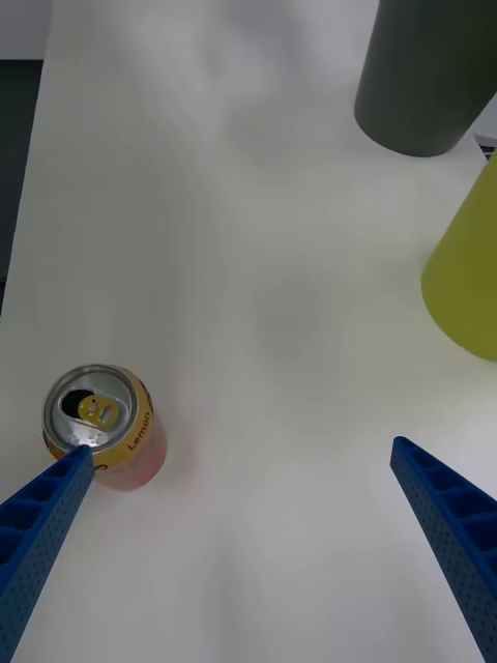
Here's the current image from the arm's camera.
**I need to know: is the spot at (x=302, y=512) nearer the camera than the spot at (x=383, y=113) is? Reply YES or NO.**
YES.

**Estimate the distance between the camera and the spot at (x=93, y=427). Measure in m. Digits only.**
0.229

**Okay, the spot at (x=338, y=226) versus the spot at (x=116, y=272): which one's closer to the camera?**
spot at (x=116, y=272)

